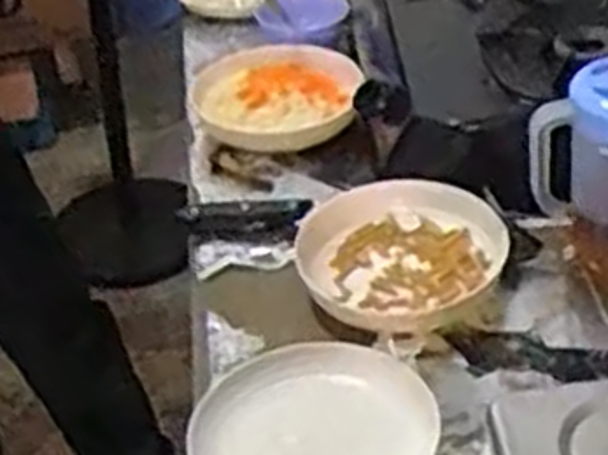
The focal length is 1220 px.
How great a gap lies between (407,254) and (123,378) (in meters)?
0.867

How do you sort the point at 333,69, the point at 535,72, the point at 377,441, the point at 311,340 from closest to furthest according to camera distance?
1. the point at 377,441
2. the point at 311,340
3. the point at 535,72
4. the point at 333,69

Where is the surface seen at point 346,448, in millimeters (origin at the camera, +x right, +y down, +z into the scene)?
(32, 168, 926)

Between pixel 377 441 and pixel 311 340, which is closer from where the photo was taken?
pixel 377 441

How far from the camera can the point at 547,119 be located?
994 millimetres

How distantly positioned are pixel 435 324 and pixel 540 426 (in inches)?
10.17

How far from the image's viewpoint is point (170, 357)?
2.048 metres

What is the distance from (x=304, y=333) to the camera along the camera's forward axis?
1.049 m

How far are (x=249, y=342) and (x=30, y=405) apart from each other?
3.262ft

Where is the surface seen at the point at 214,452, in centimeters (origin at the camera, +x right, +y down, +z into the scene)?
(-6.6, 16.8, 91.7)

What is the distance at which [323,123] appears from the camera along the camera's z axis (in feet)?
4.100

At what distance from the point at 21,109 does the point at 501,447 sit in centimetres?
195.3

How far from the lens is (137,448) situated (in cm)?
182.6

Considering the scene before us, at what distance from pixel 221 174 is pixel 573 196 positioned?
1.234 feet

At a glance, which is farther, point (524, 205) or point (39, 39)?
point (39, 39)

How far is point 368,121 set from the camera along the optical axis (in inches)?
47.72

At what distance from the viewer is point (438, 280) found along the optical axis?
42.06 inches

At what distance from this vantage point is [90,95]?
8.323 ft

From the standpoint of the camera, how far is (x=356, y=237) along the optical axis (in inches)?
43.99

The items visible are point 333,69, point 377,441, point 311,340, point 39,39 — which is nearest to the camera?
point 377,441

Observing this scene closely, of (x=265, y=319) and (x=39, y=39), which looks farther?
(x=39, y=39)

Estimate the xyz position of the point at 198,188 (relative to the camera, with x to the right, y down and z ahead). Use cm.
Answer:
(-10.6, -4.0, 124.8)

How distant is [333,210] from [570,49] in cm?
28.6
